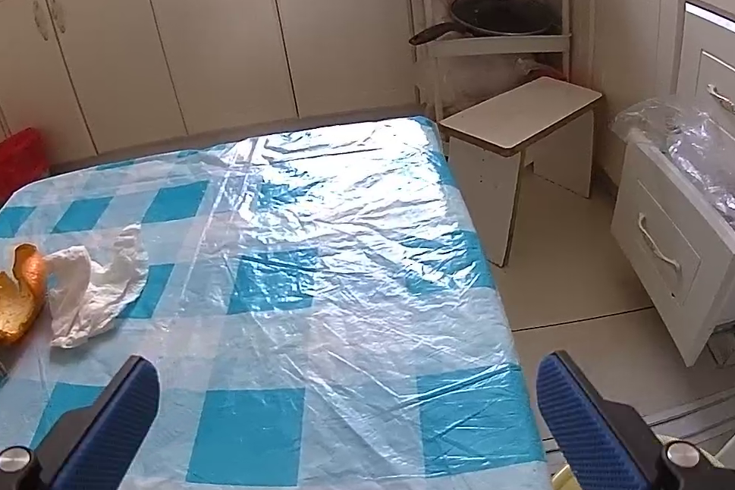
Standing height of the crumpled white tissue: 2.9 cm
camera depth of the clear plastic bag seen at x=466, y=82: 109.9 cm
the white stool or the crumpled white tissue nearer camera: the crumpled white tissue
